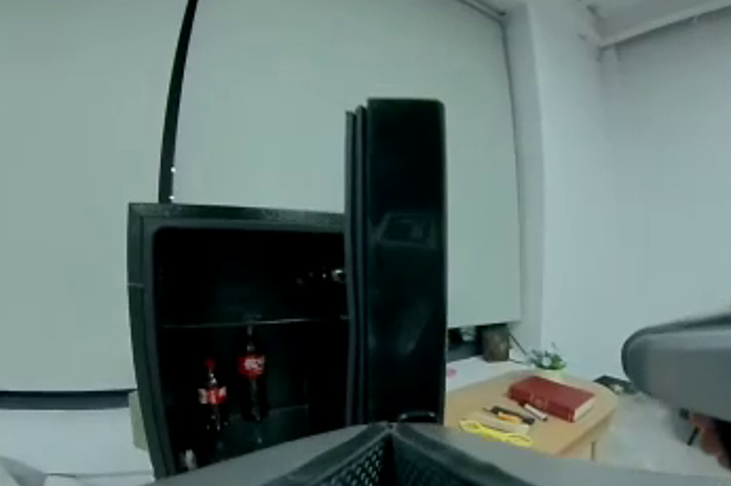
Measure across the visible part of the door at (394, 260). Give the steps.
True span ≈ 4.2 cm
Edge pixels: (347, 260), (446, 260)
Span in the image = 446 − 347 = 99 px
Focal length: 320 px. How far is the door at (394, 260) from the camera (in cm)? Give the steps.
Depth = focal length × true span ÷ span in the image = 320 × 4.2 ÷ 99 = 13.6 cm
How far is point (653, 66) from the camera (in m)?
1.661
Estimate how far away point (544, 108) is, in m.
1.578
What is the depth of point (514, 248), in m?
1.723
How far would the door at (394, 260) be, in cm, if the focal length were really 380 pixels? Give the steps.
Depth = focal length × true span ÷ span in the image = 380 × 4.2 ÷ 99 = 16.1 cm
